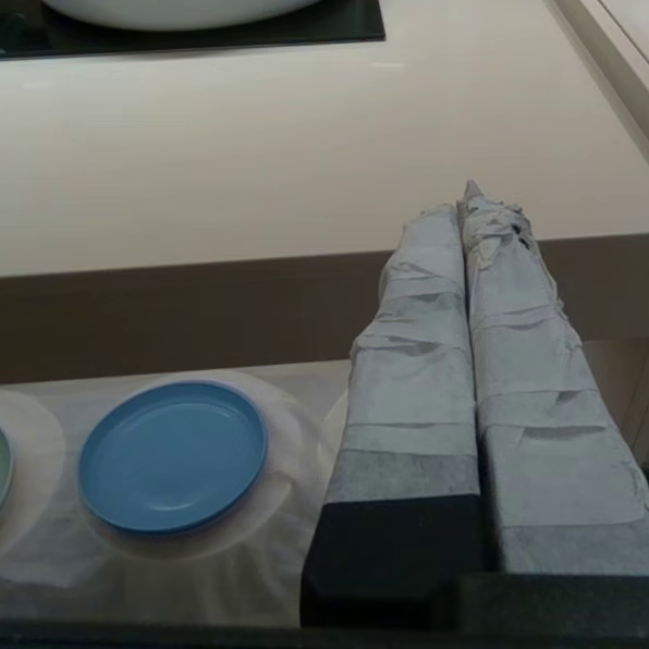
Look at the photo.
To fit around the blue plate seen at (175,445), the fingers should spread 19.0 centimeters.
